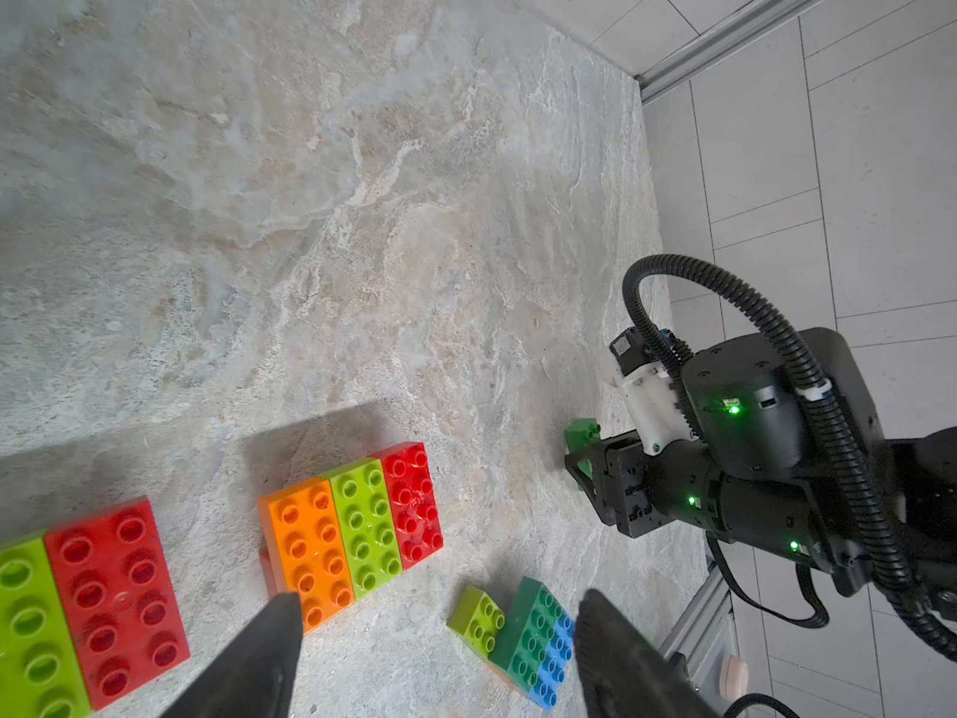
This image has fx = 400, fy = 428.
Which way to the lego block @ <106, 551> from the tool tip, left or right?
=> left
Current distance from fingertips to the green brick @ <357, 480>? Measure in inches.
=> 5.0 inches
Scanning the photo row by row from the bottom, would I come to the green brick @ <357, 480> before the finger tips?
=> no
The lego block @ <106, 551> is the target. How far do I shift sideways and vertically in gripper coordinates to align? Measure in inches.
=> left: 4.9 inches and down: 1.3 inches
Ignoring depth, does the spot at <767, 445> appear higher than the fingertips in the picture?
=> yes
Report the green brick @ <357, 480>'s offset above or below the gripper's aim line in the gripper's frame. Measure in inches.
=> down: 2.2 inches
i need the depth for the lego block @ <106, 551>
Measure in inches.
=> 5.9 inches
